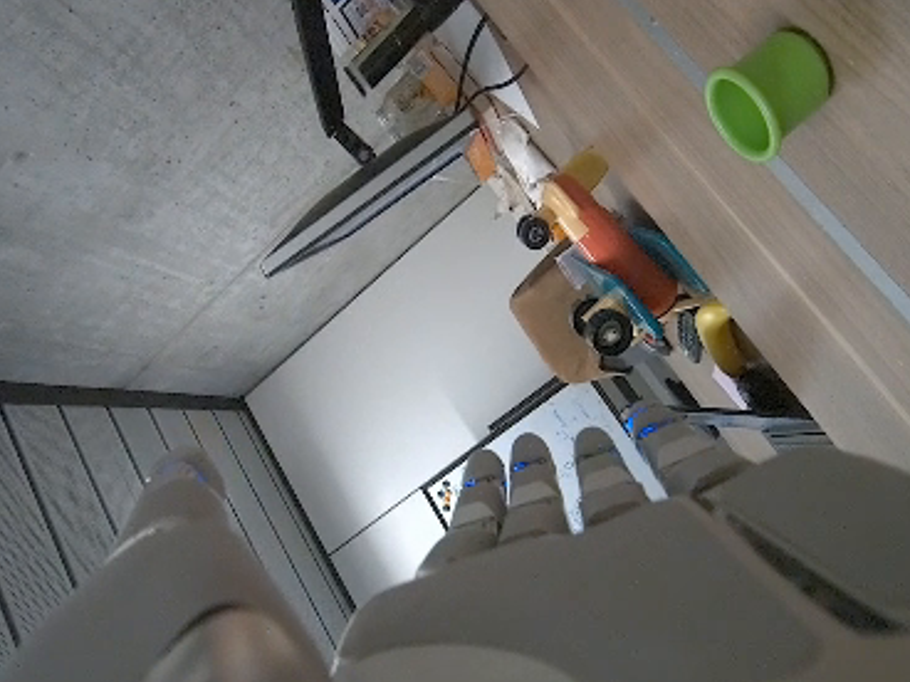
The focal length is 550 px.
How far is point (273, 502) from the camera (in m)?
2.560
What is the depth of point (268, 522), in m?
2.443
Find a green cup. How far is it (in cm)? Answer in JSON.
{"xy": [770, 92], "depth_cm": 25.6}
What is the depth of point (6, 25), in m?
0.991
